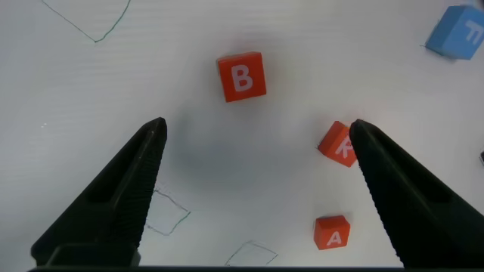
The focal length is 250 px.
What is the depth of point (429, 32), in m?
0.19
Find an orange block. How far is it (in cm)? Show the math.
Position in the image: (331, 229)
Edge pixels: (314, 234), (348, 230)
Span in the image = sqrt((348 - 314)^2 + (234 - 230)^2) = 34 px
True span: about 3.4 cm
Distance = focal length * true span / span in the image = 250 * 3.4 / 34 = 25.0 cm
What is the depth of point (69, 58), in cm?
16.2
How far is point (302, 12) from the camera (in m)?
0.17
